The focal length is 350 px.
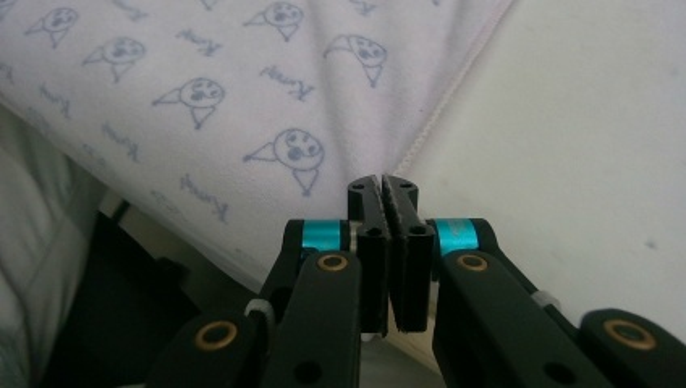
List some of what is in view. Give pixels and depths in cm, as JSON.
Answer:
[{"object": "cloth", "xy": [245, 73], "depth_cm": 15.5}]

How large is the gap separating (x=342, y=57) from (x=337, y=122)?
35mm

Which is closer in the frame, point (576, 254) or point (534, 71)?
point (576, 254)

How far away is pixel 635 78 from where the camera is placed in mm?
137

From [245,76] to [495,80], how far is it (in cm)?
10.6

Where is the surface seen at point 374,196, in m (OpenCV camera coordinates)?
(0.009, 0.001, 0.094)

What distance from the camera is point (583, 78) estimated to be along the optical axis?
139 millimetres

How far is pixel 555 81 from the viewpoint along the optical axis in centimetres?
14.0

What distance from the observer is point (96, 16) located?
0.607 feet

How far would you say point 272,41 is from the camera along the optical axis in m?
0.166

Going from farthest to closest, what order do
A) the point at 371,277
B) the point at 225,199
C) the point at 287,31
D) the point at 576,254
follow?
1. the point at 287,31
2. the point at 225,199
3. the point at 576,254
4. the point at 371,277

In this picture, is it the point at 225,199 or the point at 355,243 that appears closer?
the point at 355,243

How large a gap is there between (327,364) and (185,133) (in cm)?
12.8

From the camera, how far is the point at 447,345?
7.2 cm

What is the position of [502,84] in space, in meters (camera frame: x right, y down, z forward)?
(0.064, -0.044, 0.141)

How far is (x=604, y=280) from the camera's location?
101 millimetres

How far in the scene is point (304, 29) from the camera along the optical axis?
16.8cm

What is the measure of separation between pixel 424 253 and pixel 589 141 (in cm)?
9.1
